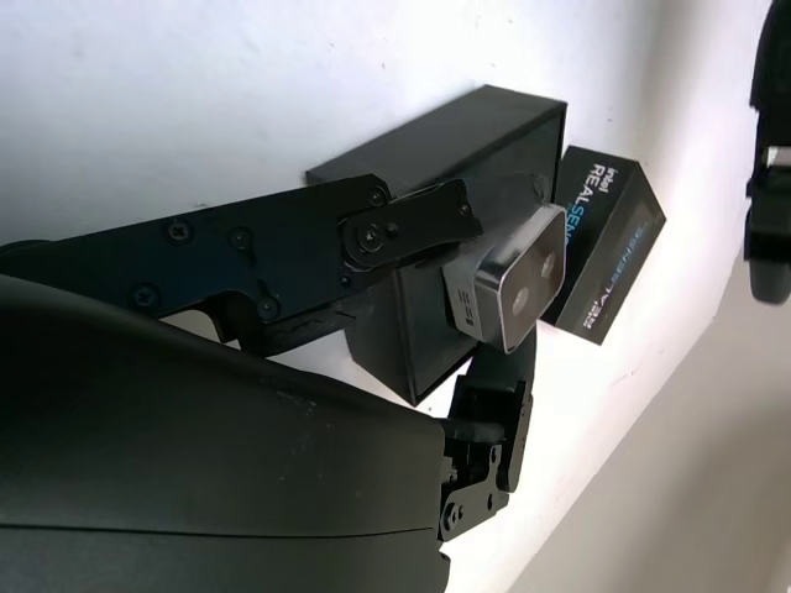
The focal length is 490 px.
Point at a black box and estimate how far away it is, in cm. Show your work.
Position in the image: (616, 219)
Edge pixels: (578, 335), (621, 158)
Span in pixels = √((621 − 578)² + (335 − 158)²) = 182 px
True span ≈ 9.8 cm
Distance from the camera = focal length × true span / span in pixels = 490 × 9.8 / 182 = 26.4 cm
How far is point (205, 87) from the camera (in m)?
0.121
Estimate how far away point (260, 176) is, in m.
0.140
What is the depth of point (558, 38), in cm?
21.3
